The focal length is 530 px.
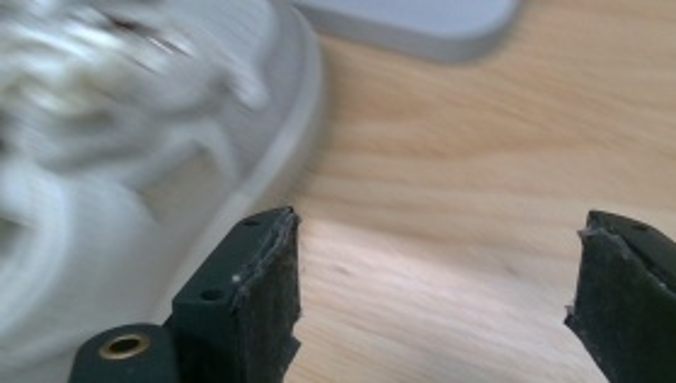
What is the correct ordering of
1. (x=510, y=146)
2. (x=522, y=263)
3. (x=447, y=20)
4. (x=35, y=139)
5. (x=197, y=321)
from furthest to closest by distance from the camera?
1. (x=447, y=20)
2. (x=510, y=146)
3. (x=522, y=263)
4. (x=35, y=139)
5. (x=197, y=321)

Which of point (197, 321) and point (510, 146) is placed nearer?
point (197, 321)

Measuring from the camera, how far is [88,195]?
4.75 inches

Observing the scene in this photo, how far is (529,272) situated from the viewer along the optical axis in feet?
0.459

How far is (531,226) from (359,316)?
0.056 metres

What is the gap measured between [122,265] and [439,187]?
0.297 feet

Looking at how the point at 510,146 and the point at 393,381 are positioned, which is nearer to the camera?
the point at 393,381

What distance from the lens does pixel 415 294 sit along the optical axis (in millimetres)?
142

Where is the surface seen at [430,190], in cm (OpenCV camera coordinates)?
(2.9, 0.0, 16.2)

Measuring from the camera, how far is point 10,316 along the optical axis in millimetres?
115

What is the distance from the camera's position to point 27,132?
12.2 centimetres

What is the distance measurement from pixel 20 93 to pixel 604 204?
0.152 meters

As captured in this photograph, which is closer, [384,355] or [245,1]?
[384,355]

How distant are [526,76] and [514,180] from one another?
0.153 ft

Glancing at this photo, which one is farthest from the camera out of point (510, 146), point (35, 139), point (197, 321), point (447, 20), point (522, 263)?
point (447, 20)

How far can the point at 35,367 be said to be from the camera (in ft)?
0.366

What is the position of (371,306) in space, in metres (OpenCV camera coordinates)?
(0.010, 0.032, 0.143)

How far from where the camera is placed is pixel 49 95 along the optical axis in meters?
0.122

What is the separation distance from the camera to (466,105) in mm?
180

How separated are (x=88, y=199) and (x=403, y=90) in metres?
0.110

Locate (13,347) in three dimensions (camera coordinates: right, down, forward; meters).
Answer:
(-0.068, 0.033, 0.116)

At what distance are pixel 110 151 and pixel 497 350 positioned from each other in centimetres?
10.4

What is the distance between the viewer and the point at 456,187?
16.1 cm
